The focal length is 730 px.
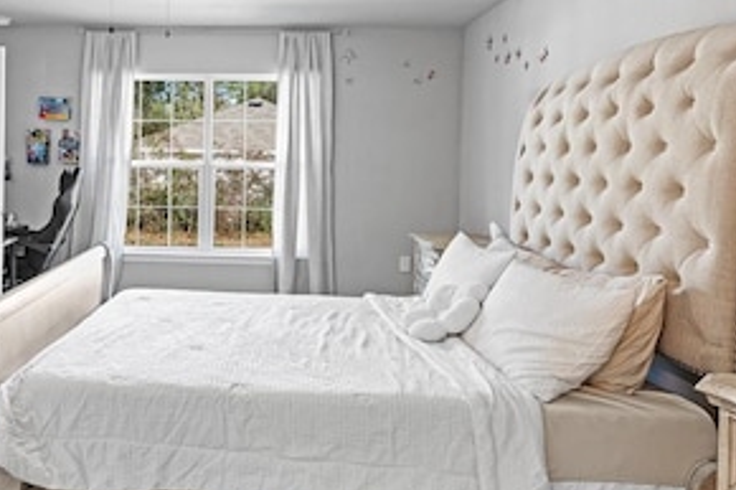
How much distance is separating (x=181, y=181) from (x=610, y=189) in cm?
388

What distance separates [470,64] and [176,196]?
2513mm

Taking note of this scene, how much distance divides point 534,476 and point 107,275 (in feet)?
13.8

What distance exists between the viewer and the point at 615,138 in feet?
9.06

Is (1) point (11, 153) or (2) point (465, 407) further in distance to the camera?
(1) point (11, 153)

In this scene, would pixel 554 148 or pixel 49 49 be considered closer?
pixel 554 148

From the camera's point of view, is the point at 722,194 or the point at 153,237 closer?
the point at 722,194

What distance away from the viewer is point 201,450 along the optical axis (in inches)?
79.3

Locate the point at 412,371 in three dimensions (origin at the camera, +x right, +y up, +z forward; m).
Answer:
(0.11, -0.38, 2.34)

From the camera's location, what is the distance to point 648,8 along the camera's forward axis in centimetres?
297

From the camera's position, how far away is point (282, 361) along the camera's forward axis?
238cm

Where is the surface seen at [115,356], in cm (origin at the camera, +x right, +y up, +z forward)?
(-80, -35, 224)

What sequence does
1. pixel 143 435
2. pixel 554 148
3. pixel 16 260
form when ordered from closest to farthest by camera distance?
pixel 143 435
pixel 554 148
pixel 16 260

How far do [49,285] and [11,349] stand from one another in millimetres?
471

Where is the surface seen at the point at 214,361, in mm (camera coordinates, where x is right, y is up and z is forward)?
(-498, -366, 2298)

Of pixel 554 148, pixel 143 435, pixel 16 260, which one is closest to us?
pixel 143 435

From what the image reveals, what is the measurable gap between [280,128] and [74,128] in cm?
165

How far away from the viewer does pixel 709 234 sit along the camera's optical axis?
2.20 metres

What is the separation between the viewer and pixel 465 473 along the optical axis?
2.09 meters

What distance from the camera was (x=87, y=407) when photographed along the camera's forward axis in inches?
77.8

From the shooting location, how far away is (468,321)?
280 centimetres

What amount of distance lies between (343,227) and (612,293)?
3.62 meters

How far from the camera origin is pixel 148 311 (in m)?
2.93
